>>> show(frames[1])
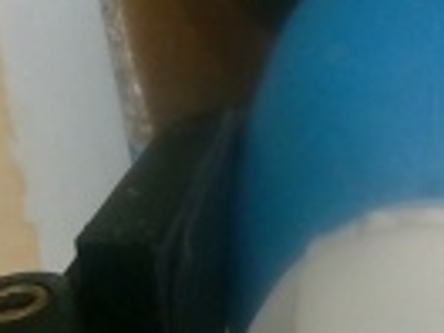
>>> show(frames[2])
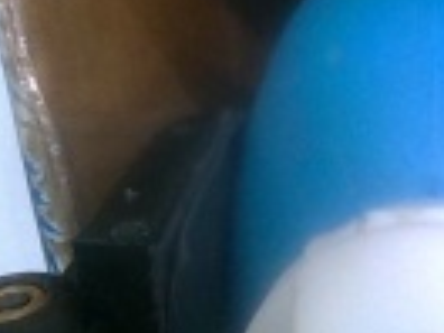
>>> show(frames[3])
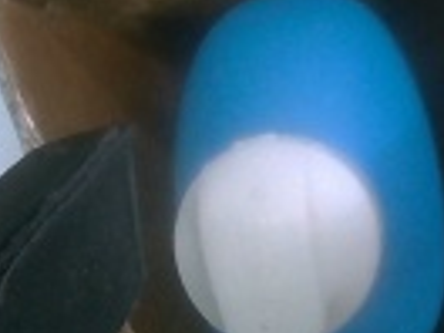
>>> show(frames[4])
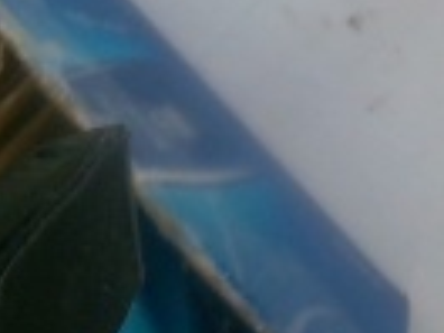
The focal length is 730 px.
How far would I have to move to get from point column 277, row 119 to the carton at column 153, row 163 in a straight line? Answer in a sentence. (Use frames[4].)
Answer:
The 3D distance between point column 277, row 119 and the carton at column 153, row 163 comes to 14.9 cm.
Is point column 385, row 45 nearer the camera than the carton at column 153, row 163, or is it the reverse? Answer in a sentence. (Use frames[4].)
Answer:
Of the two, point column 385, row 45 and the carton at column 153, row 163, the one nearest the camera is the carton at column 153, row 163.
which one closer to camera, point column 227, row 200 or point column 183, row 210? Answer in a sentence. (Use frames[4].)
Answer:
Depth-wise, of point column 227, row 200 and point column 183, row 210, the nearer is point column 183, row 210.
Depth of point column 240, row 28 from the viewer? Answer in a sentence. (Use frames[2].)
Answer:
The distance from the camera to point column 240, row 28 is 15.7 cm.
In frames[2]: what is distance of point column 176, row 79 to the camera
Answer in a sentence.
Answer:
The photo places point column 176, row 79 at a depth of 11.8 cm.
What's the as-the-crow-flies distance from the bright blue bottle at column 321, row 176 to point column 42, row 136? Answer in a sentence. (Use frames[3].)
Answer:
The distance separating the bright blue bottle at column 321, row 176 and point column 42, row 136 is roughly 6.6 cm.
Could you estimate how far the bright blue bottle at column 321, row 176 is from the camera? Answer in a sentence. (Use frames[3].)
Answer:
In camera coordinates, the bright blue bottle at column 321, row 176 has a depth of 11.2 cm.
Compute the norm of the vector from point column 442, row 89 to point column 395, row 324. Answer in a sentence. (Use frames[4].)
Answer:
Point column 442, row 89 and point column 395, row 324 are 11.4 cm apart.
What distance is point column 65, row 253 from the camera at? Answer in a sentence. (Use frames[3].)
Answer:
Measured from the camera, point column 65, row 253 is 8.3 cm away.
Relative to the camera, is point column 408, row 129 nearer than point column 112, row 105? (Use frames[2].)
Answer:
Yes.
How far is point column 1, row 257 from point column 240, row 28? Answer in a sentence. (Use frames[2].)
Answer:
The real-world distance between point column 1, row 257 and point column 240, row 28 is approximately 16.8 cm.
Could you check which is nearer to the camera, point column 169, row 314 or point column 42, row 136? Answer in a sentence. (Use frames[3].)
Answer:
Between point column 169, row 314 and point column 42, row 136, the one that comes first in depth is point column 42, row 136.
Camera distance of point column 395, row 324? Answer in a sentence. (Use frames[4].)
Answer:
The distance between the camera and point column 395, row 324 comes out to 29.9 cm.
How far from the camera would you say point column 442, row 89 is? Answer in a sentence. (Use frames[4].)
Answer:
The estimated depth of point column 442, row 89 from the camera is 33.8 cm.
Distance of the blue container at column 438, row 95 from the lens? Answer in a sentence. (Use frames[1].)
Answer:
Measured from the camera, the blue container at column 438, row 95 is 7.3 cm away.
